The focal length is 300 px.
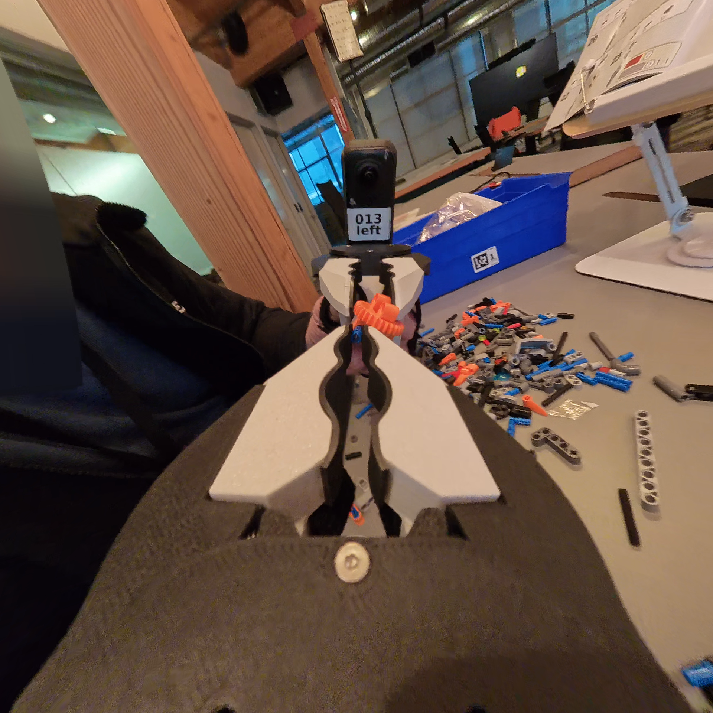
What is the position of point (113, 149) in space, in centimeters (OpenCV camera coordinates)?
(-259.8, -220.6, 319.3)

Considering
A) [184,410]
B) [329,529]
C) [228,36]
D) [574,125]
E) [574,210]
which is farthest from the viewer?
[228,36]

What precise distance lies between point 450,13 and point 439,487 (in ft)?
24.098

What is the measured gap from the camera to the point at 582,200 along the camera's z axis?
61.6 cm

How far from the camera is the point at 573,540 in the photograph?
5.6 centimetres

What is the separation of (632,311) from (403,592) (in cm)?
37.7

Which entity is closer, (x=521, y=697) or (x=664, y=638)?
(x=521, y=697)

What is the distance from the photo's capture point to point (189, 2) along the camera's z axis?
11.229 ft

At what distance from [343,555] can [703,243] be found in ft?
1.586

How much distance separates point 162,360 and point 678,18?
0.570 meters

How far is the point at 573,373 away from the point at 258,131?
5.833m

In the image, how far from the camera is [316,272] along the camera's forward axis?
0.724 ft

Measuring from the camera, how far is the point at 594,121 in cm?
32.3

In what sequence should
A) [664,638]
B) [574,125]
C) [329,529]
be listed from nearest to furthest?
[664,638] < [329,529] < [574,125]

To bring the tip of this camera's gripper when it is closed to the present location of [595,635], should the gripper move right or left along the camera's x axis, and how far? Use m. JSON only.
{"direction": "right", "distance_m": 0.033}

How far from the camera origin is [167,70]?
60.8 centimetres

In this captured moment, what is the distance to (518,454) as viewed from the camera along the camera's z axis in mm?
73

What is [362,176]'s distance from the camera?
249 mm

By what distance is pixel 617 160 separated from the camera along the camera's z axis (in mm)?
683

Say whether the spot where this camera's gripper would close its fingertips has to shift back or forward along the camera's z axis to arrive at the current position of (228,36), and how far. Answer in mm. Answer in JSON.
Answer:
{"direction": "forward", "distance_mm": 3772}

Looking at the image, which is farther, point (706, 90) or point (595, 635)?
point (706, 90)

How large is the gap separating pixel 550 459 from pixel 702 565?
79mm

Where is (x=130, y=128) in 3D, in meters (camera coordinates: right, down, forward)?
(-0.500, -0.505, 0.663)

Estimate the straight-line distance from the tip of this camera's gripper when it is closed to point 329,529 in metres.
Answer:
0.171

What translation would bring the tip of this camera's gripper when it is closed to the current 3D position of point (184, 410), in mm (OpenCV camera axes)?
(-188, 74, 173)

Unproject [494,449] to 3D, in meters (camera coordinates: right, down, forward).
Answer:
(0.034, 0.023, 0.074)
